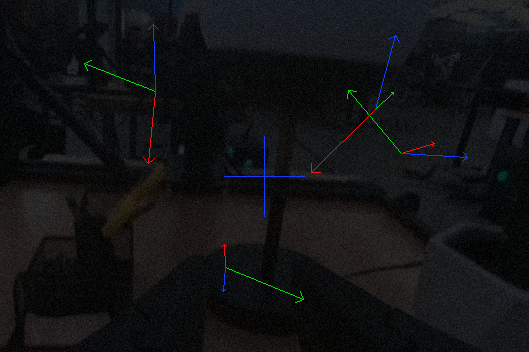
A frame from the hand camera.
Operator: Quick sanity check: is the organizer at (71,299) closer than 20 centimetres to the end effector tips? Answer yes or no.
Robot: No.
